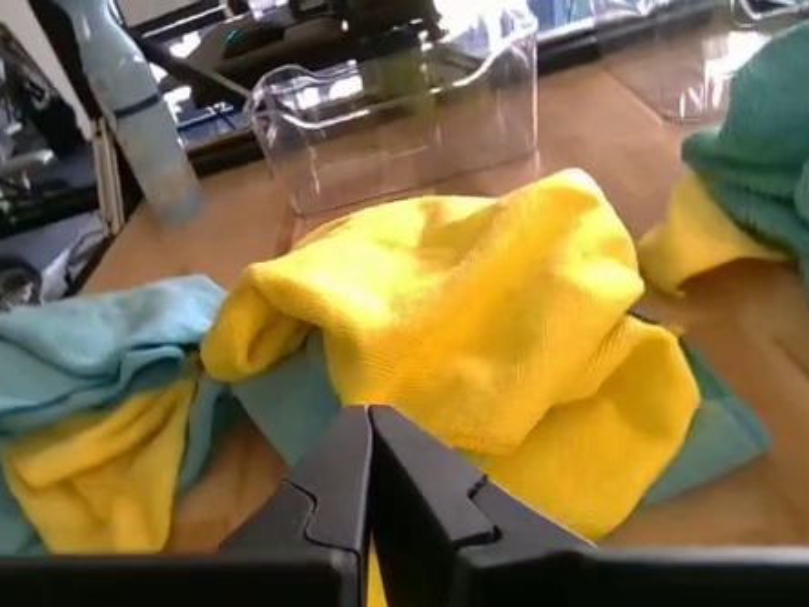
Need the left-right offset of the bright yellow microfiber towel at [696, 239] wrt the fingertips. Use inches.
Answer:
right by 7.6 inches
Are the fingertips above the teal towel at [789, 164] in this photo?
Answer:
no
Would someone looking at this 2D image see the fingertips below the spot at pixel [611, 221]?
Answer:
yes
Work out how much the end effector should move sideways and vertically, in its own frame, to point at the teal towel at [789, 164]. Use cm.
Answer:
right by 23.7 centimeters, then up by 2.8 centimeters
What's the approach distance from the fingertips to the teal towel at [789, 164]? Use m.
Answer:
0.223 meters
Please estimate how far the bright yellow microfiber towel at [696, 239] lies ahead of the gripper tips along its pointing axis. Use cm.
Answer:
21.9 centimeters
